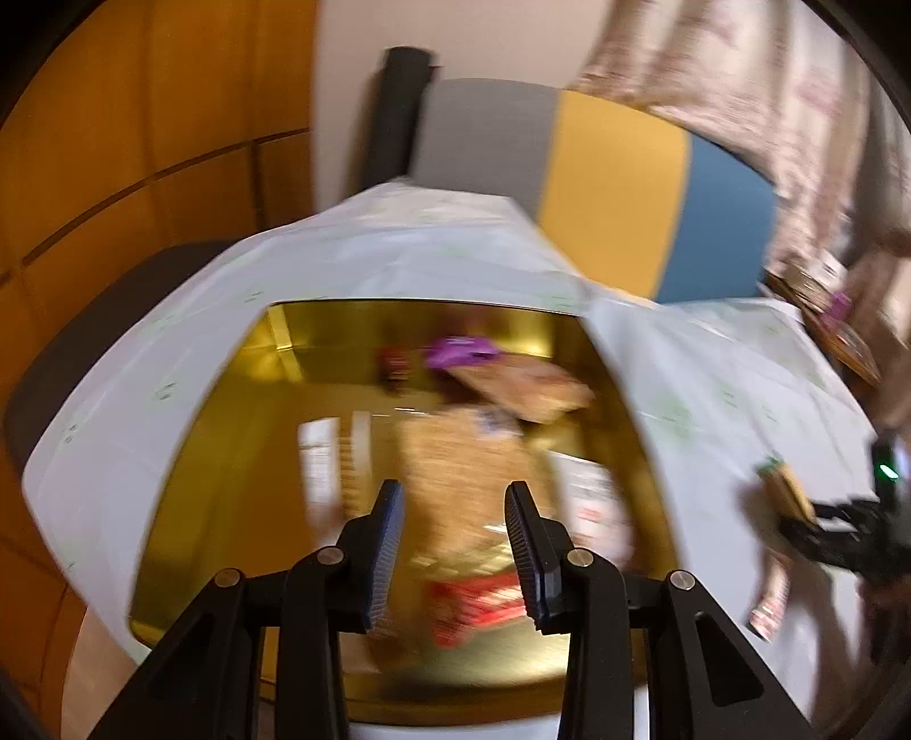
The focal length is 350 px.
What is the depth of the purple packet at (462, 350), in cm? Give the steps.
Physical size ~ 5.3 cm
Edge pixels: (426, 355), (495, 346)
Size in pixels = sqrt((495 - 426)**2 + (355 - 346)**2) = 70 px
Distance from the camera = focal length * physical size / size in pixels = 350 * 5.3 / 70 = 26.5 cm
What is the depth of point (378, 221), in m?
0.556
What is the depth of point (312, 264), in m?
0.419
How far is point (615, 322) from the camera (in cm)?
35.9
